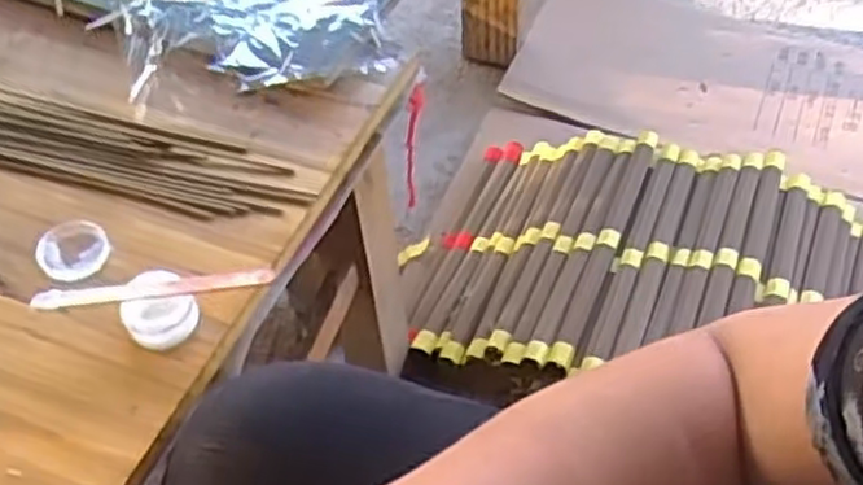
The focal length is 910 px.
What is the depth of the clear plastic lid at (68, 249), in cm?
51.9
